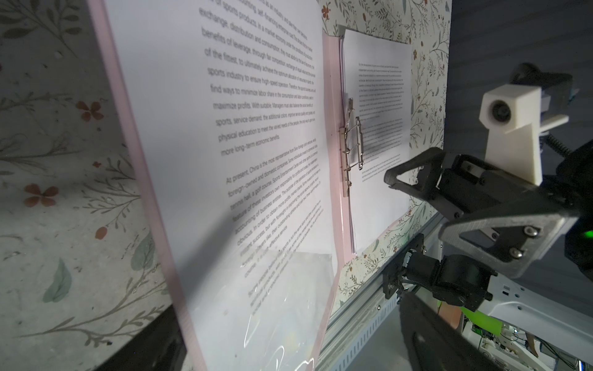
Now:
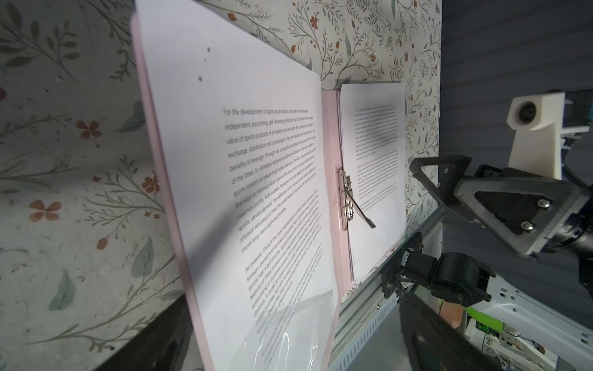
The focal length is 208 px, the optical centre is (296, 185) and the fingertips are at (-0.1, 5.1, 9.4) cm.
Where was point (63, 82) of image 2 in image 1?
[63, 58]
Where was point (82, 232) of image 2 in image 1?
[80, 219]
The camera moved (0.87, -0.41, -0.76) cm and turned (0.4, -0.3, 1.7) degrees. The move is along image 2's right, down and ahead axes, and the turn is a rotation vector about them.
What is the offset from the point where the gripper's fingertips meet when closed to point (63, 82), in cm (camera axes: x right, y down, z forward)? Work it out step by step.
Same point in image 1: (63, 58)
Lens distortion: small
With the camera's turn undone = (63, 58) rotated by (-0.4, 0.3, -1.7) degrees = (63, 68)
Shift in y = 68 - 82 = -14 px
Pixels from centre = 68 - 185 = -117 px
Depth = (focal length * move down - pixels from centre * move ahead) / shift = (208 * (-0.41) - (-117) * (-0.76)) / (-14) = (-85.28 - 88.92) / (-14) = -174.2 / (-14) = 12.4 cm
Right of the camera: about -13.9 cm
Down from the camera: about -5.8 cm
From the fingertips = (right, down, depth) - fingertips = (-13.9, -5.8, 12.4) - (-0.1, 5.1, 9.4) = (-13.8, -10.9, 3.0) cm
Is that point where the fingertips would close? no
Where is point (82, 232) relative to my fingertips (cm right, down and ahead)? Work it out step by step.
Same point in image 1: (80, 219)
Lens distortion: small
With the camera's turn undone = (80, 219) rotated by (-0.4, 0.3, -1.7) degrees = (83, 227)
Shift in y = 227 - 232 = -5 px, too small to triangulate
Estimated depth: about 14.3 cm
Right of the camera: about -14.7 cm
Down from the camera: about 3.0 cm
From the fingertips = (right, down, depth) - fingertips = (-14.7, 3.0, 14.3) - (-0.1, 5.1, 9.4) = (-14.6, -2.1, 4.9) cm
Is that point where the fingertips would close? no
